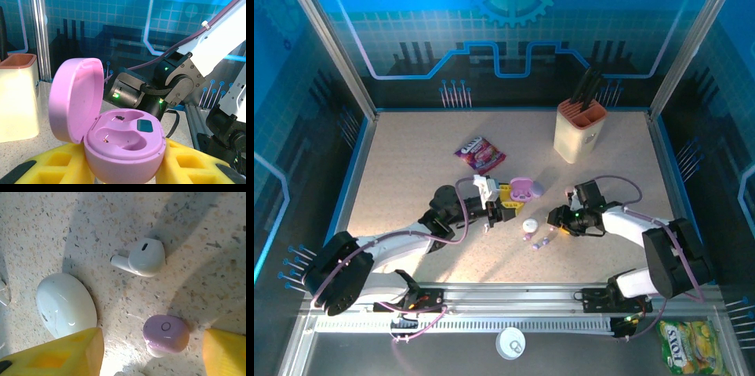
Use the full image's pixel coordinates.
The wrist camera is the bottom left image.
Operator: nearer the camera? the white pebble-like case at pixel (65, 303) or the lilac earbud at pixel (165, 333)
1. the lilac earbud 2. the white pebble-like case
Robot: 1
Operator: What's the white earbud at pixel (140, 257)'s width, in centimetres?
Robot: 1.4 centimetres
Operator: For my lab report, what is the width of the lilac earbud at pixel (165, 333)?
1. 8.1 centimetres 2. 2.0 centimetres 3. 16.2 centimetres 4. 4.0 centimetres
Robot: 2
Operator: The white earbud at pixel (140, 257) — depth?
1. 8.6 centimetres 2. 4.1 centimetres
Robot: 1
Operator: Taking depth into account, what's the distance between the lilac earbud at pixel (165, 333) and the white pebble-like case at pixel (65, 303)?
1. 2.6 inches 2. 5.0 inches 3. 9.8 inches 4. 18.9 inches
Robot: 1
